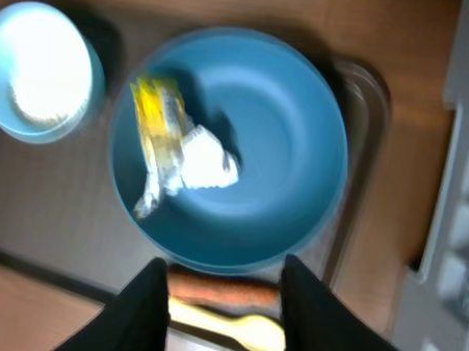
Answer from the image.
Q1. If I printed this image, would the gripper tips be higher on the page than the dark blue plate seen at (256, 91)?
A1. No.

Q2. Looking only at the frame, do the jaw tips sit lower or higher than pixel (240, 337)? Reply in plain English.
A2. In the frame, the jaw tips appear higher than pixel (240, 337).

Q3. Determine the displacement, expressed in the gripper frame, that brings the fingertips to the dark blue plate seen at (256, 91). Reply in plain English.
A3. The move that takes the tool tip to the dark blue plate, in its own frame, is 3.5 cm right, 0.0 cm up and 24.3 cm forward.

